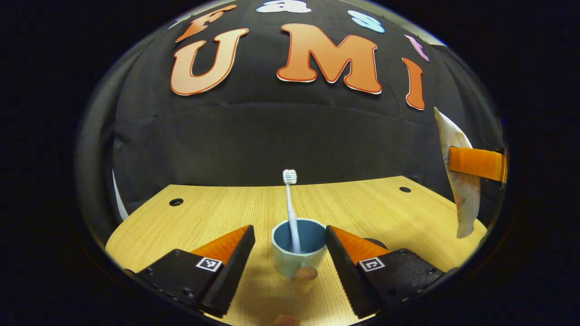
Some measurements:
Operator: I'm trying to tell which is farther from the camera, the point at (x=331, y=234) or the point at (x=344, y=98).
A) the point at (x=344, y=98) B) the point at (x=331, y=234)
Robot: A
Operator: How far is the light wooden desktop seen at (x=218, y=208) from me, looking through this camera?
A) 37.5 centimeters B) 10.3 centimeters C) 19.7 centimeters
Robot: A
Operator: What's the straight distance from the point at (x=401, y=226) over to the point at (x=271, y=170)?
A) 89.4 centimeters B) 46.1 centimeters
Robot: B
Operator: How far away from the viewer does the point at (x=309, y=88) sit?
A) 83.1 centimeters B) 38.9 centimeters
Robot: B
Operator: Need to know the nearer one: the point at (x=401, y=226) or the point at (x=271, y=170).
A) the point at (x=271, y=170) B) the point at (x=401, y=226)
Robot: B
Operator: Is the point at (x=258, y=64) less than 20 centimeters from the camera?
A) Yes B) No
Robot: B
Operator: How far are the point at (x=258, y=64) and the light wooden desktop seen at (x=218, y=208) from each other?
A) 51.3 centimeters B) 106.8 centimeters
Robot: A
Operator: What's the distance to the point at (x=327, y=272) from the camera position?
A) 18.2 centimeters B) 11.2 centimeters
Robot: A
